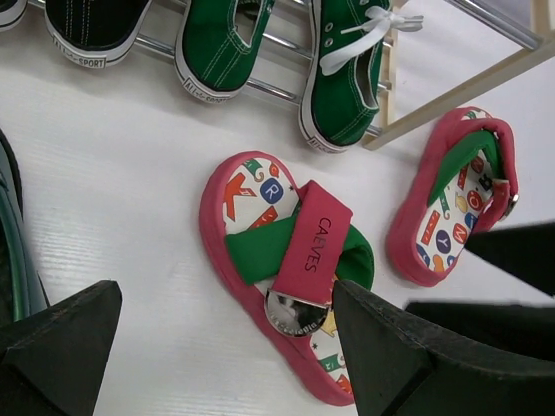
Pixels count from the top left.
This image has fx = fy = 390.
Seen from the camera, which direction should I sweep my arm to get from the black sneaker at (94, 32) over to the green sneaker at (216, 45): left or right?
Right.
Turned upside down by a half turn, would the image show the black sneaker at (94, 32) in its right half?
Yes.
